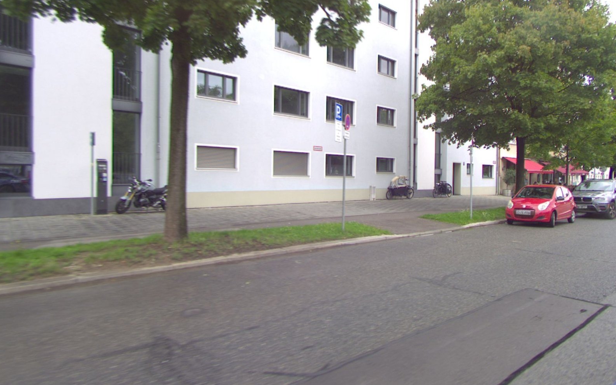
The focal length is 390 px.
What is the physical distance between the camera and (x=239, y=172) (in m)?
16.4

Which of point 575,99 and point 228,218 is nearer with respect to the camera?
point 228,218

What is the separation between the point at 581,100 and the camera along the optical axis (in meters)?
14.4

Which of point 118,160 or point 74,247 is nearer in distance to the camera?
point 74,247

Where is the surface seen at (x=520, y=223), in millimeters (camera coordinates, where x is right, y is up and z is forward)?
(7462, -1067, 13304)

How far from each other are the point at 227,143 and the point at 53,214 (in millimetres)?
6484

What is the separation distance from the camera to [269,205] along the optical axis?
54.2 ft

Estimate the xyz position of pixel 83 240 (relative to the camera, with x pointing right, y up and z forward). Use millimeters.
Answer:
(-4452, -917, 7946)

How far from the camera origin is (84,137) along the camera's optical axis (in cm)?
1316

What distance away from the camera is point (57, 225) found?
10155mm

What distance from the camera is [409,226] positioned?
12.1 m

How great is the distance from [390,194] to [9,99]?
19.0m

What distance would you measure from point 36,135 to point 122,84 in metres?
5.05

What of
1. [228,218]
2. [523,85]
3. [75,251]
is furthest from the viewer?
[523,85]

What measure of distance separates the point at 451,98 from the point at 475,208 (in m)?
4.90

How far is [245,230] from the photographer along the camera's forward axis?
942 centimetres

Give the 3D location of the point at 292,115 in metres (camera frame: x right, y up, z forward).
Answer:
(-0.73, 3.47, 18.11)

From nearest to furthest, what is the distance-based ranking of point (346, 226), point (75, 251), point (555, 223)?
point (75, 251), point (346, 226), point (555, 223)

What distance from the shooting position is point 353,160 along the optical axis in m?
21.0

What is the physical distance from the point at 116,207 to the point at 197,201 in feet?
9.58

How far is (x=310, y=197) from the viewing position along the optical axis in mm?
19028

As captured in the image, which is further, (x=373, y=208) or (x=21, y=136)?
(x=373, y=208)

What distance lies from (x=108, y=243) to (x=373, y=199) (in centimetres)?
1525
